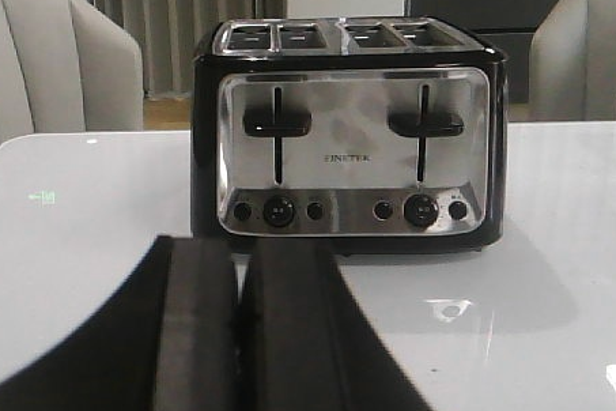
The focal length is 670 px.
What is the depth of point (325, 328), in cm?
9.0
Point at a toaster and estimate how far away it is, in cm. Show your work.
Location: (348, 131)
Opposite edges: (192, 136), (505, 136)
Apparent size = 505 - 192 = 313 px
Actual size ≈ 25.0 cm
Distance from the camera = focal length × actual size / apparent size = 670 × 25.0 / 313 = 53.5 cm
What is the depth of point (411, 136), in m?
0.518
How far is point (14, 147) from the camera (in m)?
0.892
